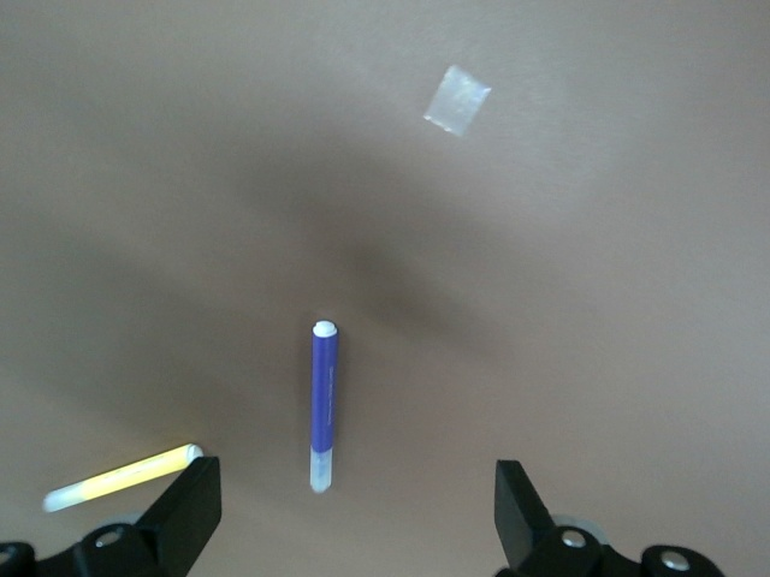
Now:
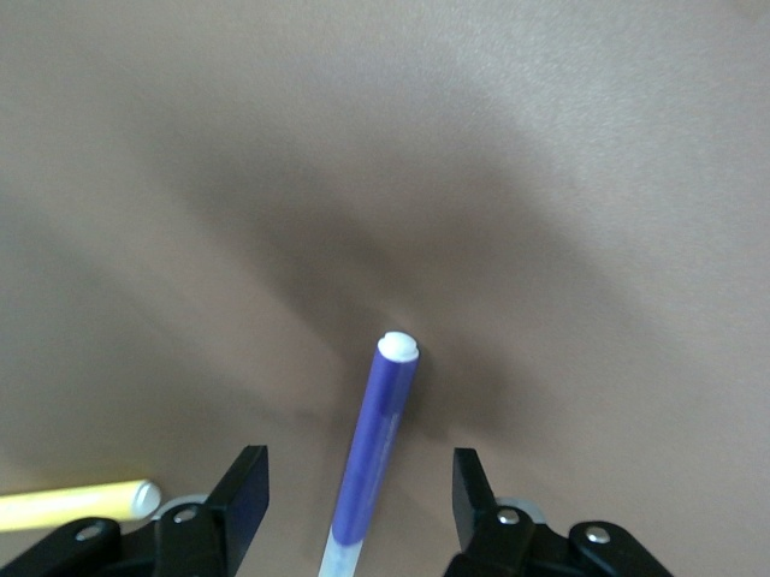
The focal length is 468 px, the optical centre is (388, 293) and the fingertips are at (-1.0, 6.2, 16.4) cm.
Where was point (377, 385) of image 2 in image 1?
[317, 352]
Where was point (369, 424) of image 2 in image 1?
[317, 372]
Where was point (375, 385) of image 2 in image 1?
[317, 352]
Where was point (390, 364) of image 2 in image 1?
[320, 339]
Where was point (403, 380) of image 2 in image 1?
[330, 344]
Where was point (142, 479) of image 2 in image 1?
[188, 443]
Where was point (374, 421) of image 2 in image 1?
[320, 371]
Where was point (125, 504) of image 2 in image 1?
[181, 461]
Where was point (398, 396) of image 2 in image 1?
[330, 353]
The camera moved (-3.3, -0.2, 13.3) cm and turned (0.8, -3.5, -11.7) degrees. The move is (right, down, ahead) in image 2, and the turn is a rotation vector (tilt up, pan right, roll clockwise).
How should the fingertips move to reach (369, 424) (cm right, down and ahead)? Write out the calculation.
Match in image 1: (317, 372)
Lens distortion: small
Without the rotation = (317, 372) rotated by (-0.8, 3.5, 11.7) degrees = (331, 365)
Disparity in y = 365 − 424 = -59 px
Pixels from centre = 365 − 293 = 72 px
Depth = (focal length × move down − pixels from centre × move ahead) ÷ disparity = (468 × (-0.2) − 72 × 13.3) ÷ (-59) = (-93.6 − 957.6) ÷ (-59) = -1051.2 ÷ (-59) = 17.8 cm
Right of the camera = (x − centre x) × depth ÷ focal length = (369 − 388) × 17.8 ÷ 468 = -0.7 cm
Down from the camera = (y − centre y) × depth ÷ focal length = (424 − 293) × 17.8 ÷ 468 = 5.0 cm
Offset = (right, down, depth) − fingertips = (-0.7, 5.0, 17.8) − (-1.0, 6.2, 16.4) = (0.3, -1.2, 1.4) cm
Is that point where the fingertips would close? maybe
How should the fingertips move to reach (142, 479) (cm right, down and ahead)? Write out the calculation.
Match in image 1: (188, 443)
Lens distortion: small
Without the rotation = (188, 443) rotated by (-0.8, 3.5, 11.7) degrees = (194, 406)
Disparity in y = 406 − 479 = -73 px
Pixels from centre = 406 − 293 = 113 px
Depth = (focal length × move down − pixels from centre × move ahead) ÷ disparity = (468 × (-0.2) − 113 × 13.3) ÷ (-73) = (-93.6 − 1502.9) ÷ (-73) = -1596.5 ÷ (-73) = 21.9 cm
Right of the camera = (x − centre x) × depth ÷ focal length = (142 − 388) × 21.9 ÷ 468 = -11.5 cm
Down from the camera = (y − centre y) × depth ÷ focal length = (479 − 293) × 21.9 ÷ 468 = 8.7 cm
Offset = (right, down, depth) − fingertips = (-11.5, 8.7, 21.9) − (-1.0, 6.2, 16.4) = (-10.5, 2.5, 5.5) cm
Is that point where the fingertips would close? no
